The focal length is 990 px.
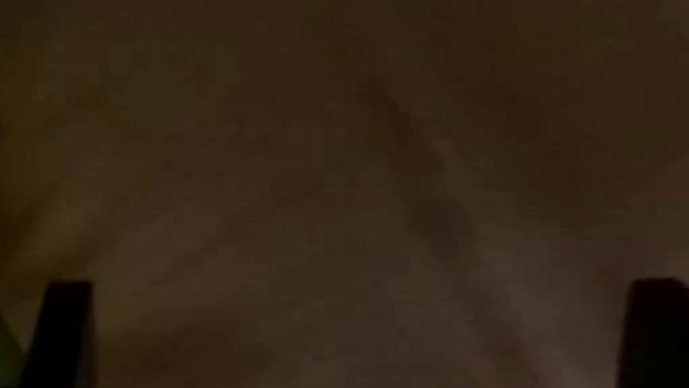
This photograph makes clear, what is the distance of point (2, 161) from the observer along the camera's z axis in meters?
0.25

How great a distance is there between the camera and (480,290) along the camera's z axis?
0.22 metres

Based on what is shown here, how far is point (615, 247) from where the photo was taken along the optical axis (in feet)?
0.71

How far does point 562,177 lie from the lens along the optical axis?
0.722 ft

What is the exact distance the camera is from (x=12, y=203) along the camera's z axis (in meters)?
0.24
